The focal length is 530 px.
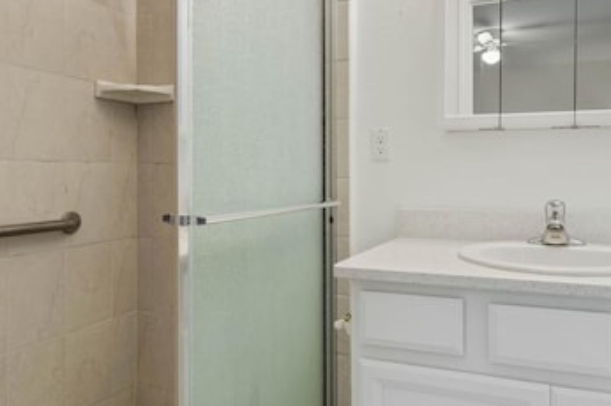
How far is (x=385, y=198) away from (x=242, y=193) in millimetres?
641

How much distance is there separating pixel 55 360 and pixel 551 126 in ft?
6.02

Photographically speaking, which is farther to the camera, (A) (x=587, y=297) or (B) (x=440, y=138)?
(B) (x=440, y=138)

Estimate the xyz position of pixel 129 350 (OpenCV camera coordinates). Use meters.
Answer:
(-0.71, 0.59, 2.26)

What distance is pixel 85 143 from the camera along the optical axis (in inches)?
79.1

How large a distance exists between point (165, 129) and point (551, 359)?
5.41 ft

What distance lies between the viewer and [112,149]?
212 centimetres

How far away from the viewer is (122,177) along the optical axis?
7.14 ft

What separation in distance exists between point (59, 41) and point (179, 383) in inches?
53.0

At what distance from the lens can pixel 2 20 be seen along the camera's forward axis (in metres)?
1.70

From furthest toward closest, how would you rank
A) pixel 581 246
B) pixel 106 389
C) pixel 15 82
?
pixel 106 389 > pixel 15 82 > pixel 581 246

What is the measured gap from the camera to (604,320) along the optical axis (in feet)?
3.54

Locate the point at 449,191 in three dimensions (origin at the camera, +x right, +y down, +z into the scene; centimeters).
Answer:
(48, -4, 171)

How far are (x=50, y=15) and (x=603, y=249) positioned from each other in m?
1.93

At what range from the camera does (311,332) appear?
1740mm

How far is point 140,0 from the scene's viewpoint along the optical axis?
7.25 ft

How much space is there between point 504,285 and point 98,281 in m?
1.56

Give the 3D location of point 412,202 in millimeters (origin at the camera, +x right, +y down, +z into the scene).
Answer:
(365, -7, 1764)

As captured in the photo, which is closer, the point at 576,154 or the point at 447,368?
the point at 447,368

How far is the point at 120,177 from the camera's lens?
2168 mm

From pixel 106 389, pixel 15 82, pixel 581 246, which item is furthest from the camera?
pixel 106 389

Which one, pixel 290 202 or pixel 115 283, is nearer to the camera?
pixel 290 202

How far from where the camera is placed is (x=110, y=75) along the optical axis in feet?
6.92
